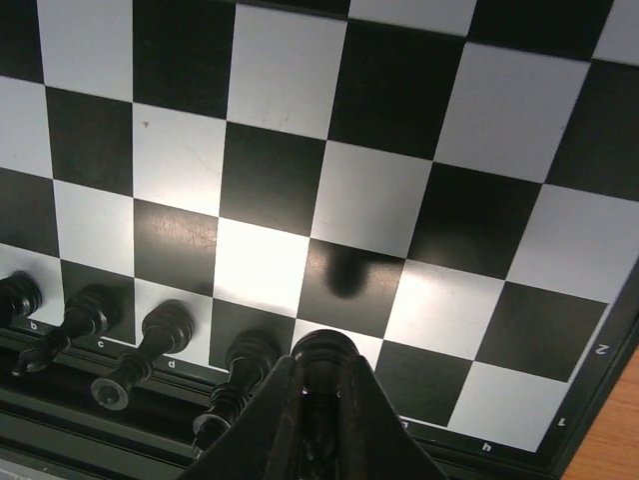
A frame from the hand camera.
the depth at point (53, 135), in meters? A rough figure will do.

Roughly 0.13 meters

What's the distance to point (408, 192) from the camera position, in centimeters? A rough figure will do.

Roughly 12 centimeters

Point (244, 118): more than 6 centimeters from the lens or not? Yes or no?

Yes

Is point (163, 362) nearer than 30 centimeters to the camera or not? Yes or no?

Yes

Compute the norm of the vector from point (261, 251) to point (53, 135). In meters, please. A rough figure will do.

Roughly 0.08 meters

